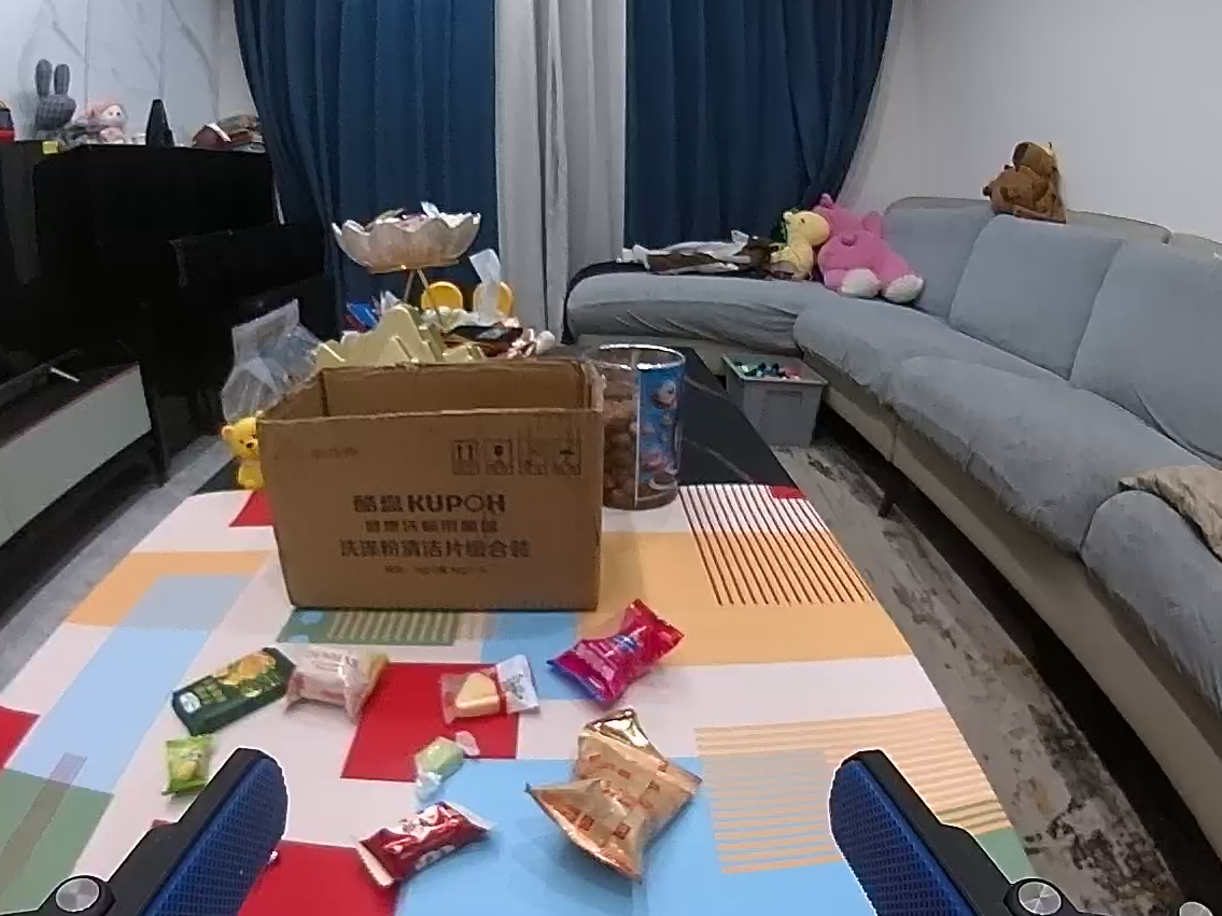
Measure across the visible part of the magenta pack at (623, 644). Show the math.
Real span ≈ 6.5 cm
Edge pixels: (579, 685), (657, 614)
Span in pixels = √((657 - 579)² + (685 - 614)²) = 105 px
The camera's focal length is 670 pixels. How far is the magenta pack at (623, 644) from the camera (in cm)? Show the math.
Depth = focal length × real span / span in pixels = 670 × 6.5 / 105 = 41.5 cm
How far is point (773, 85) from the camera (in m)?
2.252
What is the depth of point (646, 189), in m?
2.536
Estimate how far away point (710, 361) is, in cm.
204.7
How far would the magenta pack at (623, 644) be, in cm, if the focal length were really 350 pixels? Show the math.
Depth = focal length × real span / span in pixels = 350 × 6.5 / 105 = 21.7 cm
